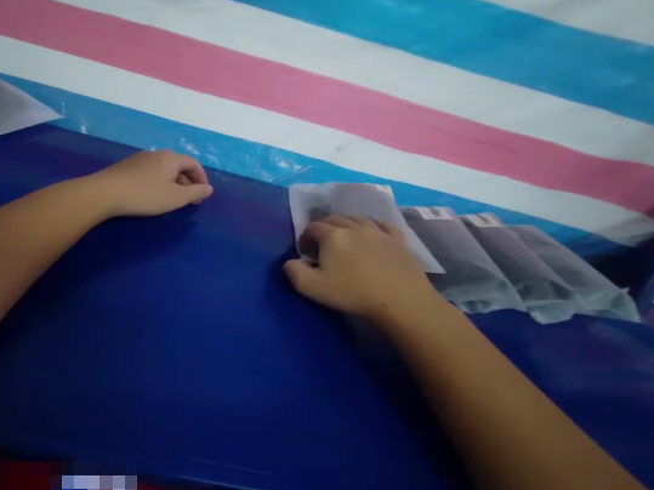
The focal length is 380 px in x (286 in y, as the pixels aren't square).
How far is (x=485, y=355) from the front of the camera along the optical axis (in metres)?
0.28

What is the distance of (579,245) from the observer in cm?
63.1

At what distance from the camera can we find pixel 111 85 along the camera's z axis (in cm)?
40.5

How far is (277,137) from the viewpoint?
48.9 centimetres

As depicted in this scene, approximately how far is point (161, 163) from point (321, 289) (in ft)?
0.61

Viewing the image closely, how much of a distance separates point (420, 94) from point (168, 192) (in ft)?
1.08

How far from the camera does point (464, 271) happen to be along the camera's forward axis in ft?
1.35

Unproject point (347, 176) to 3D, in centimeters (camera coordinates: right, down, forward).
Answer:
(2.4, -12.4, 53.3)

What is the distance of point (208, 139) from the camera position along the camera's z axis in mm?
465

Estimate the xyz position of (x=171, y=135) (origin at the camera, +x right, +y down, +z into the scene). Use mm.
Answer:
(-200, -190, 450)

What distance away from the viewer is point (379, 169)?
0.54m

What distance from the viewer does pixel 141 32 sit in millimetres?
343

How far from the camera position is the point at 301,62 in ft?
1.32

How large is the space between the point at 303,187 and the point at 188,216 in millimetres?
158

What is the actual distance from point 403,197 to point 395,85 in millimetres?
208

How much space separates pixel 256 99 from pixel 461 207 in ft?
1.18

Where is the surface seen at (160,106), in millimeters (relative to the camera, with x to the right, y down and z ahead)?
(-208, -235, 429)
